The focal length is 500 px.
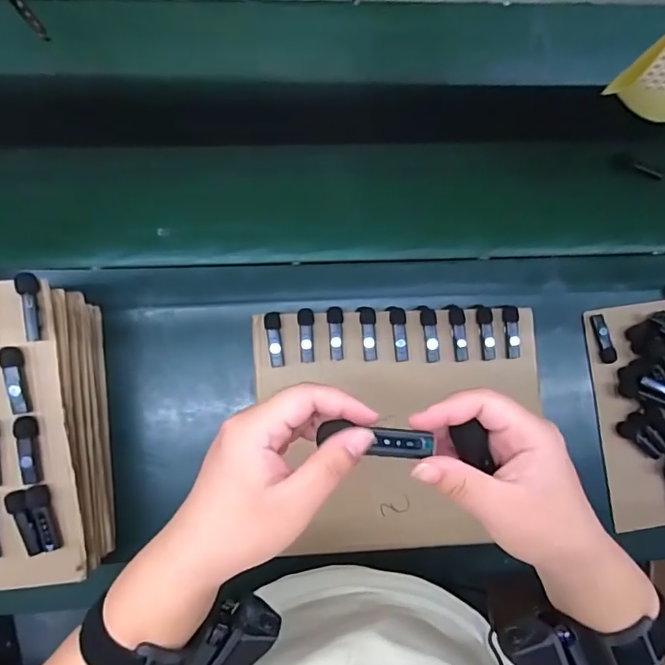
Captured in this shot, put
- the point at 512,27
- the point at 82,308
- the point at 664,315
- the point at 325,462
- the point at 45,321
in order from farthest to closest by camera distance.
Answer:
the point at 512,27, the point at 664,315, the point at 82,308, the point at 45,321, the point at 325,462

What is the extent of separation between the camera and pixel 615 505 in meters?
0.62

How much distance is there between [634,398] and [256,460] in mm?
565

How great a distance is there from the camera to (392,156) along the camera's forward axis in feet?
2.57

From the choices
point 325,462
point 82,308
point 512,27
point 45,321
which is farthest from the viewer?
point 512,27

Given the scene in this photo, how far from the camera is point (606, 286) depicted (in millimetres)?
686

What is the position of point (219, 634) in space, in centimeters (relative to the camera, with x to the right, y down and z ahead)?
(-6.7, 18.0, 28.4)

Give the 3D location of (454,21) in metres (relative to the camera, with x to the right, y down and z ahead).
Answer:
(0.172, -0.428, 0.734)

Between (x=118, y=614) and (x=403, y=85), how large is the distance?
28.90 inches

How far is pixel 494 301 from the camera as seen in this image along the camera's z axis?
637mm

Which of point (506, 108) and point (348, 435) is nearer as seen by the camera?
point (348, 435)

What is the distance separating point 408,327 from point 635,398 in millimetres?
309

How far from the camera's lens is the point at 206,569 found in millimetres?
250

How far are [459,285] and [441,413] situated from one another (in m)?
0.43

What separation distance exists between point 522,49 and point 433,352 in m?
0.45

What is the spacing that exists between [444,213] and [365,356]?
306 millimetres

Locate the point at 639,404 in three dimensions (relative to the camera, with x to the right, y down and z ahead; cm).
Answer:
(39.5, 9.3, 61.9)

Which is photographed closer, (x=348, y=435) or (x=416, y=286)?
(x=348, y=435)

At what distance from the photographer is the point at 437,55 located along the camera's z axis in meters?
0.76

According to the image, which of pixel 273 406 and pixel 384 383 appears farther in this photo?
pixel 384 383

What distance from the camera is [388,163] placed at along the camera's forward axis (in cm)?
78.5

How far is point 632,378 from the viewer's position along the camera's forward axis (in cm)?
62.4

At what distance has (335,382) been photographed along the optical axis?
0.60 m
